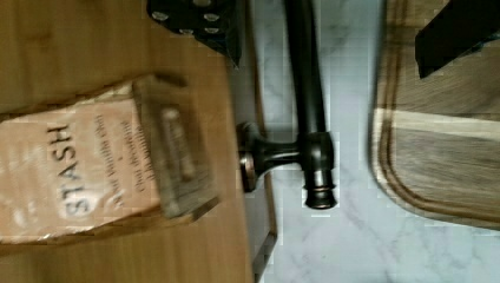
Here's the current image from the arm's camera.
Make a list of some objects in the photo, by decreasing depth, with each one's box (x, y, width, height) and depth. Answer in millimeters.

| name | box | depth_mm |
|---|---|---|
| wooden cutting board | [371, 0, 129, 229] | 310 |
| black metal drawer handle | [238, 0, 98, 209] | 260 |
| cardboard STASH box | [0, 74, 217, 181] | 200 |

